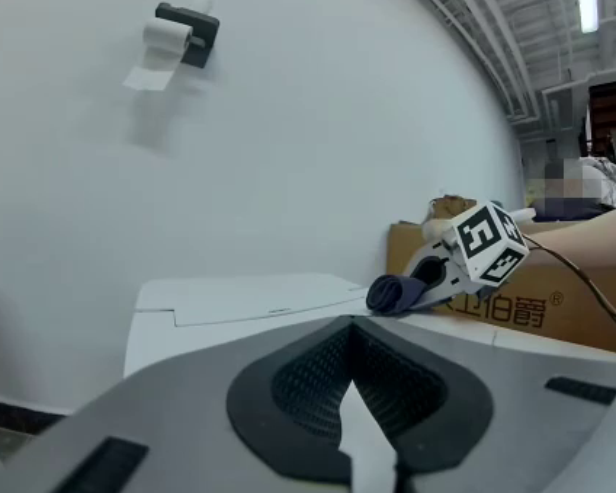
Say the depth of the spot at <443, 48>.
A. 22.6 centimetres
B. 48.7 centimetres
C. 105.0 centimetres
C
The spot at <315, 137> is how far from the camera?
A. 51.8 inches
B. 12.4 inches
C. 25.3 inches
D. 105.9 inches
C
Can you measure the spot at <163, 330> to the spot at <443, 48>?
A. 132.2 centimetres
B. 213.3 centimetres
B
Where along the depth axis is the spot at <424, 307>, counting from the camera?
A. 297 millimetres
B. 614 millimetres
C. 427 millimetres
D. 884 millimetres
A
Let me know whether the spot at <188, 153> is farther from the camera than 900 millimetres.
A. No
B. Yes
A
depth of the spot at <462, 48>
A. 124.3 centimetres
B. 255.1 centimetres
A
